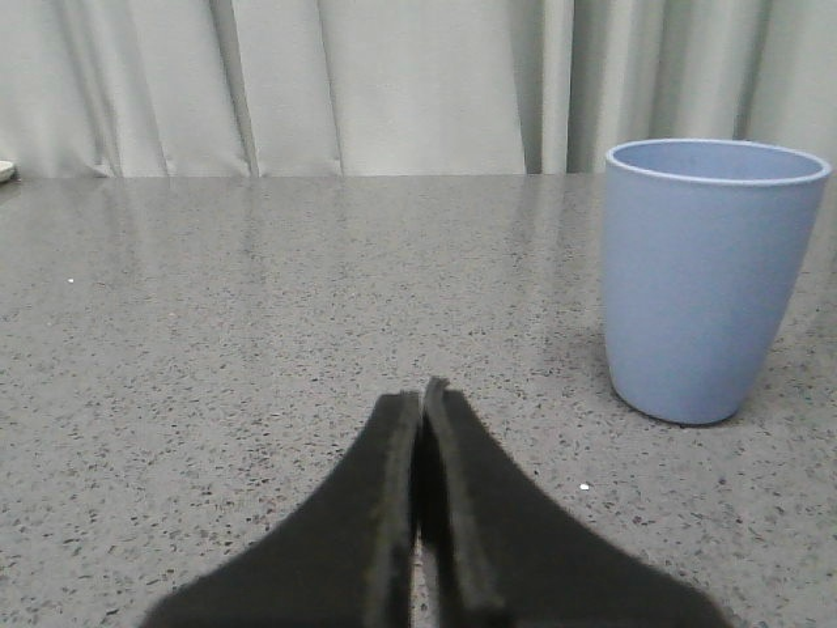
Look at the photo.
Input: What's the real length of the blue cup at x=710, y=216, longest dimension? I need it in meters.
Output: Around 0.120 meters
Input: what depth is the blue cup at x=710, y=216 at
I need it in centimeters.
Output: Around 21.7 centimeters
